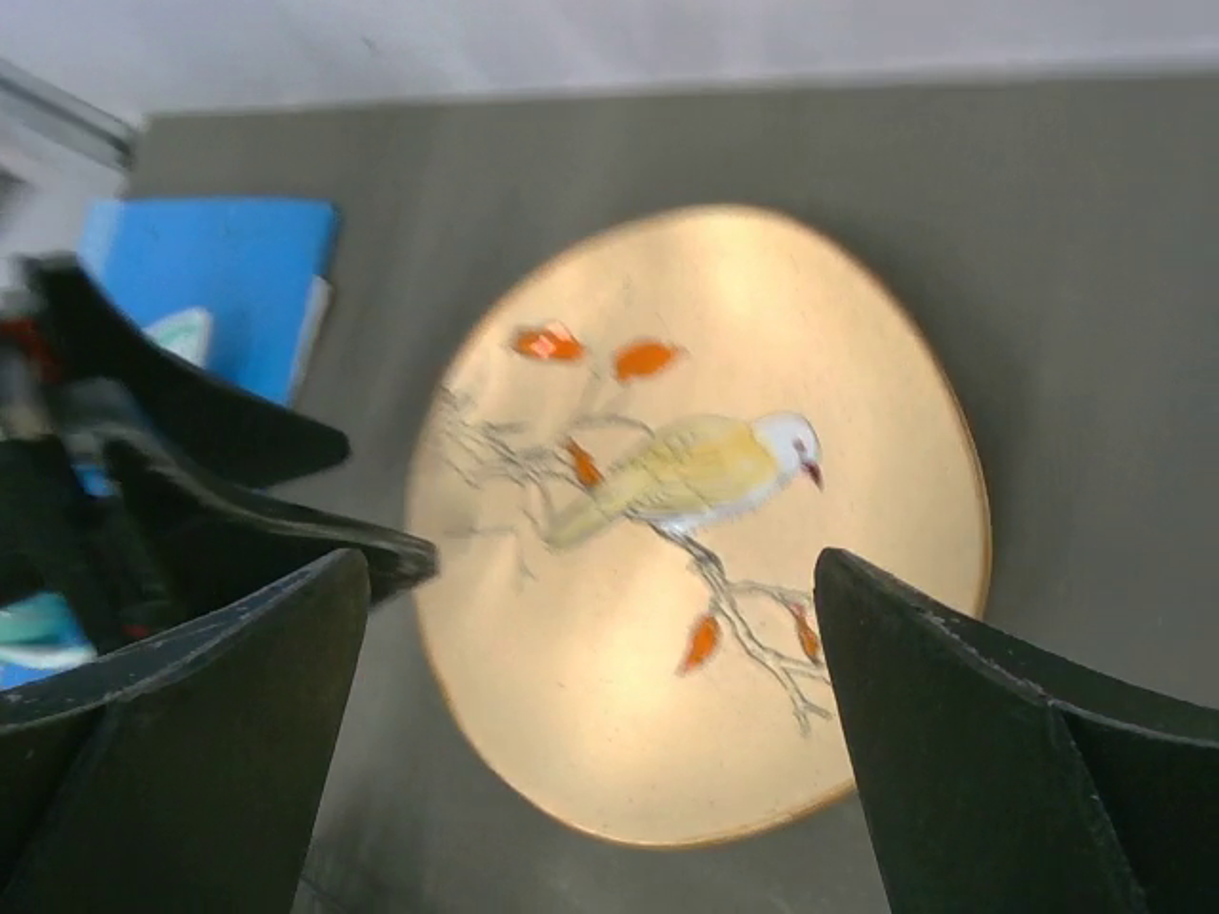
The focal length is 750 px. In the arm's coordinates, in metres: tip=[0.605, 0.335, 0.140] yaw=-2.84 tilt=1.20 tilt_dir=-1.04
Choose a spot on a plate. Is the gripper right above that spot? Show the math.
Plate: at (762, 343)
Going straight down, the gripper lands at: (753, 601)
Offset right in the image ≈ 0.009 m
Offset up in the image ≈ 0.082 m
Image right, in the arm's axes = (cos(yaw), sin(yaw)) = (cos(-2.84), sin(-2.84)) = (-0.955, -0.297)
Image up, in the arm's axes = (-sin(yaw), cos(yaw)) = (0.297, -0.955)
Move = offset right × image right + offset up × image up = 0.009 × (-0.955, -0.297) + 0.082 × (0.297, -0.955) = (0.016, -0.081) m
Goal = tip + move = (0.605, 0.335) + (0.016, -0.081) = (0.621, 0.254) m
Length of the move = √(0.016² + (-0.081)²) = 0.083 m
Lined up (within 0.02 m)? 0.083 ≥ 0.02, so no
